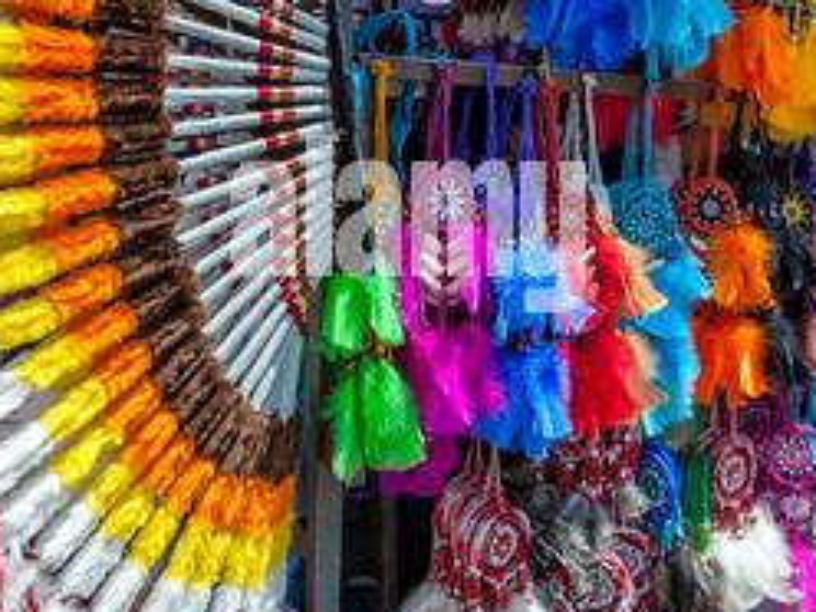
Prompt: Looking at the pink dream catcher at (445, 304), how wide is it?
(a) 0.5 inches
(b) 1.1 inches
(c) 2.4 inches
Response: (c)

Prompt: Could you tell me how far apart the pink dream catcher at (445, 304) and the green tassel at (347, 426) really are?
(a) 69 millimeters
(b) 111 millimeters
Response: (b)

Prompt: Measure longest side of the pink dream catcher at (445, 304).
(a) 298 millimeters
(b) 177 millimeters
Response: (a)

